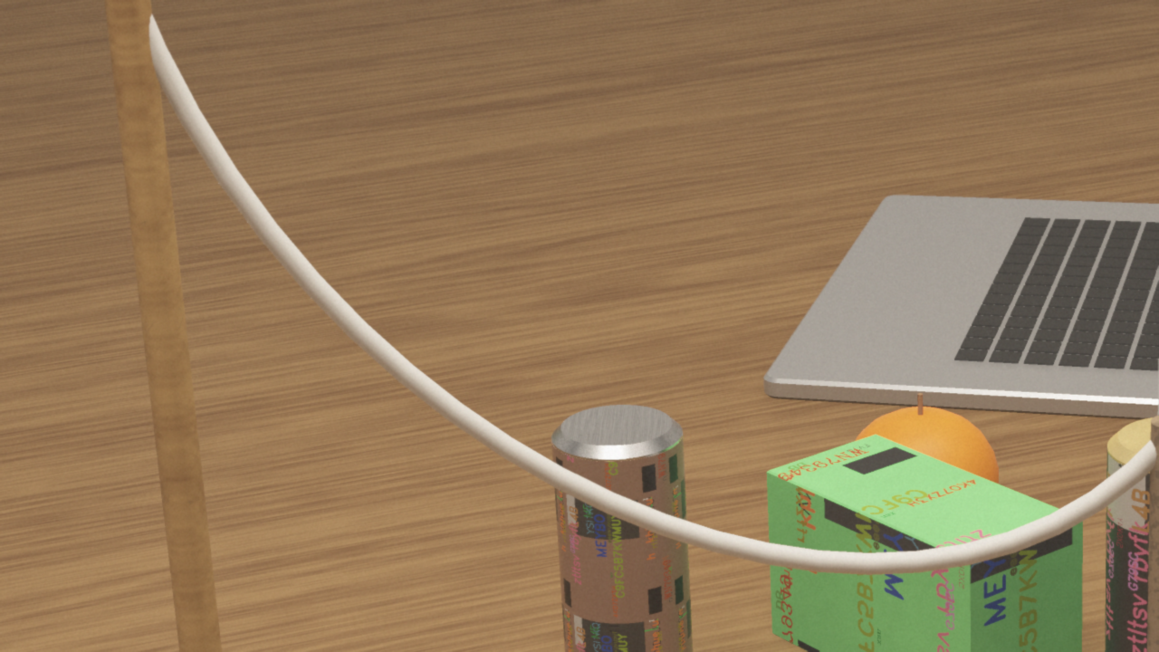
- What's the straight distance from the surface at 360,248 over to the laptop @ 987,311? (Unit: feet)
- roughly 1.5 ft
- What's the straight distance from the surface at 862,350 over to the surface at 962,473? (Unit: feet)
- roughly 1.1 ft
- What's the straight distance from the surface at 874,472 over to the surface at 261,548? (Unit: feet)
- roughly 1.1 ft
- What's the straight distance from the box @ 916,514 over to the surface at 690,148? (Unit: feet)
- roughly 2.9 ft
